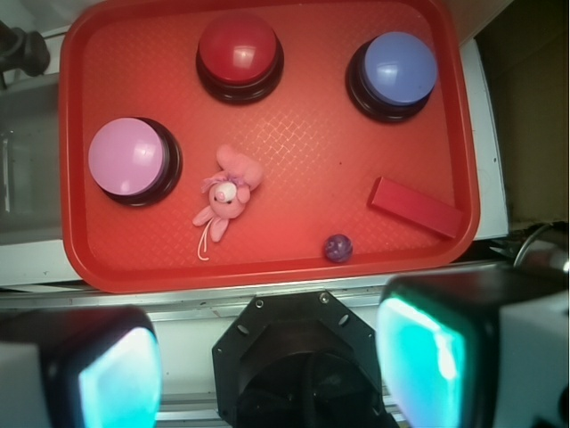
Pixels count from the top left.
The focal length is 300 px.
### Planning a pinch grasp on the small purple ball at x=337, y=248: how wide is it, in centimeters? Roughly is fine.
3

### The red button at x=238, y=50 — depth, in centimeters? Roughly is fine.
26

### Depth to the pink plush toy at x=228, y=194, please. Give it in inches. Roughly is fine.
10

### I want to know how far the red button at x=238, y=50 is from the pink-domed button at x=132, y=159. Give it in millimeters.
134

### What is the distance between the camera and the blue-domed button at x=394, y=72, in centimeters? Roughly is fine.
26

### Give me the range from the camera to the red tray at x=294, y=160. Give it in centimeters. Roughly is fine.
29

